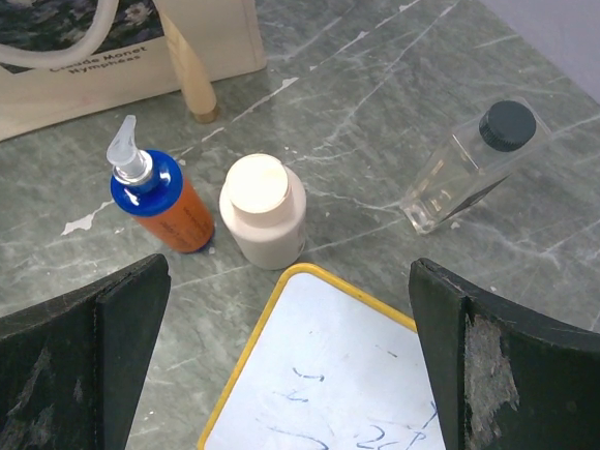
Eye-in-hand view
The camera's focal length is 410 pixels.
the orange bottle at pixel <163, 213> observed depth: 32.0 cm
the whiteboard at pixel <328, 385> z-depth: 30.4 cm
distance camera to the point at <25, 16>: 34.6 cm
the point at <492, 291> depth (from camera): 42.5 cm
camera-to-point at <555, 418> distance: 6.3 cm
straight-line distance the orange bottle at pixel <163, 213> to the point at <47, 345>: 24.8 cm
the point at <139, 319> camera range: 12.3 cm
